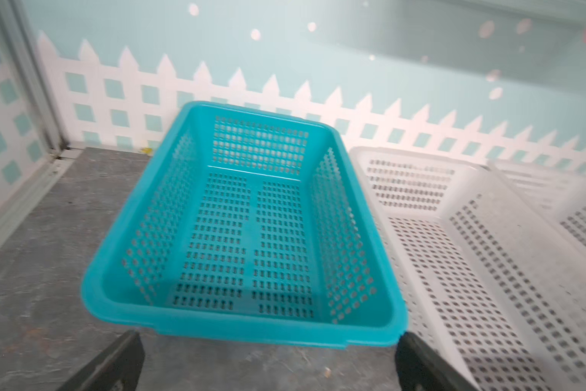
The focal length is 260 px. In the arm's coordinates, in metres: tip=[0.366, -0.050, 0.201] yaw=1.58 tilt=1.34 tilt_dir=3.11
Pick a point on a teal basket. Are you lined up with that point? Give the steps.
Teal basket: at (241, 251)
Where the gripper would land if lowered vertically: below the image
Error right in the image ≈ -0.001 m
Error up in the image ≈ 0.191 m
Image right, in the arm's axes = (cos(yaw), sin(yaw)) = (cos(1.58), sin(1.58)) = (-0.009, 1.000)
Image up, in the arm's axes = (-sin(yaw), cos(yaw)) = (-1.000, -0.009)
Move = error right * image right + error up * image up = -0.001 * (-0.009, 1.000) + 0.191 * (-1.000, -0.009) = (-0.191, -0.003) m
New position = tip + move = (0.366, -0.050) + (-0.191, -0.003) = (0.175, -0.053) m
Length of the move = sqrt((-0.191)^2 + (-0.003)^2) = 0.191 m
Lined up (within 0.02 m)? 0.191 >= 0.02, so no
